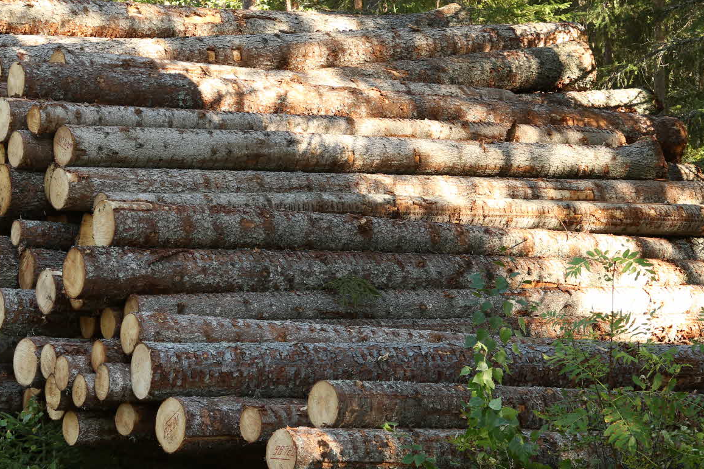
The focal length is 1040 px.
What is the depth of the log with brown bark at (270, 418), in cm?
520.3
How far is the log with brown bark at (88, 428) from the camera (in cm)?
602.0
